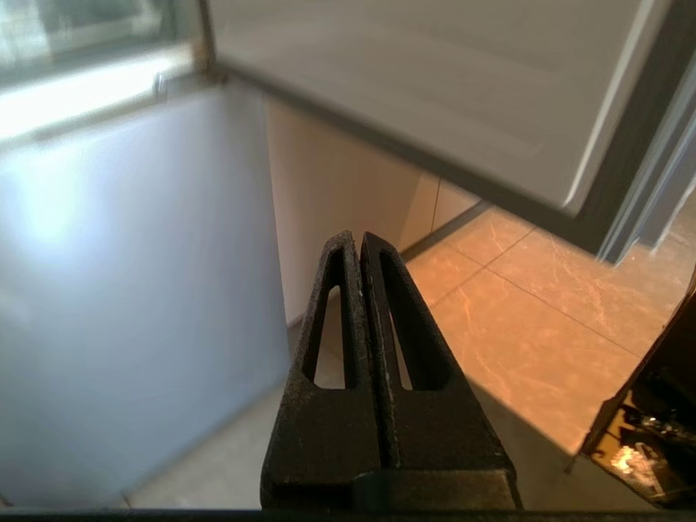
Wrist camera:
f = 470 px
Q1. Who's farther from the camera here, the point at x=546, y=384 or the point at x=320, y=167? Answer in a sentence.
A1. Of the point at x=546, y=384 and the point at x=320, y=167, the more remote from the camera is the point at x=546, y=384.

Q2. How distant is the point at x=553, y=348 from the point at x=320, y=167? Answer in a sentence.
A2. The point at x=320, y=167 and the point at x=553, y=348 sit about 32.6 inches from each other.

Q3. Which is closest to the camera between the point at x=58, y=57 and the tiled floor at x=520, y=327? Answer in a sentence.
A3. In the comparison between the point at x=58, y=57 and the tiled floor at x=520, y=327, the closer to the camera is the point at x=58, y=57.

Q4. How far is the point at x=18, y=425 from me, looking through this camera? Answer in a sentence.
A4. In camera coordinates, the point at x=18, y=425 has a depth of 27.6 inches.

